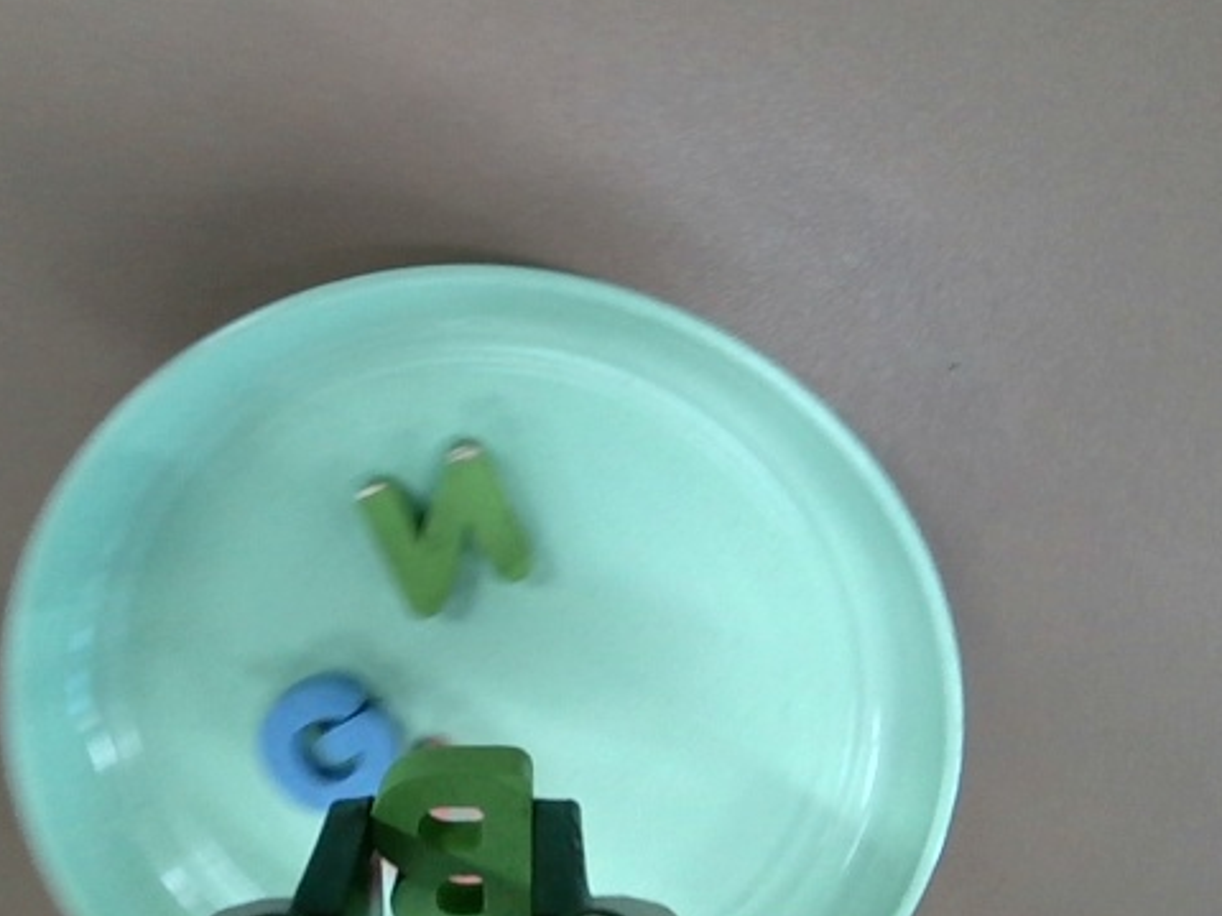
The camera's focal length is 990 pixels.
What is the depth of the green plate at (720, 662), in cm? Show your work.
Actual span ≈ 18.7 cm
Edge pixels: (8, 617), (947, 617)
Span in the image = 947 − 8 = 939 px
Depth = focal length × actual span / span in the image = 990 × 18.7 / 939 = 19.7 cm
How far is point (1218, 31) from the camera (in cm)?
18.8
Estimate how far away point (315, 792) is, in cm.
22.3
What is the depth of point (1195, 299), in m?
0.20
